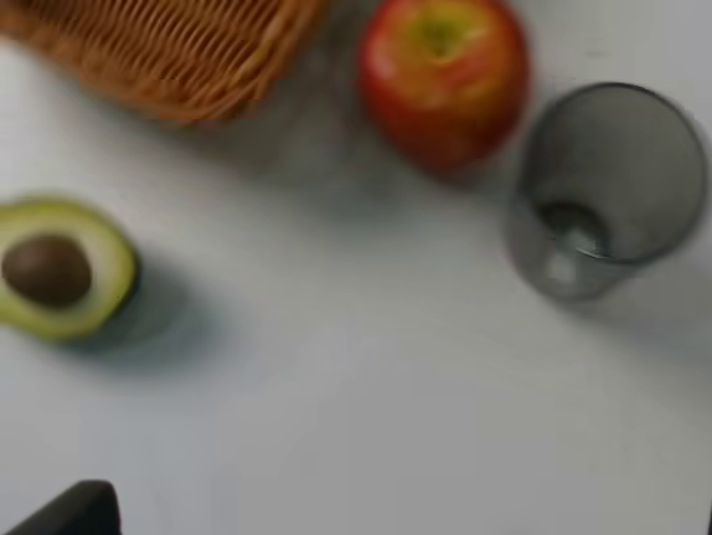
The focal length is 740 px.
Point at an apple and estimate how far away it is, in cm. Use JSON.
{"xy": [443, 75], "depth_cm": 31.5}
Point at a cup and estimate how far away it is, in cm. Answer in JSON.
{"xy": [608, 186], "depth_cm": 35.0}
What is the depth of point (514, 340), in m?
0.357
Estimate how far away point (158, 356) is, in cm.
35.7
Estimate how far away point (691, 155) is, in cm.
27.8
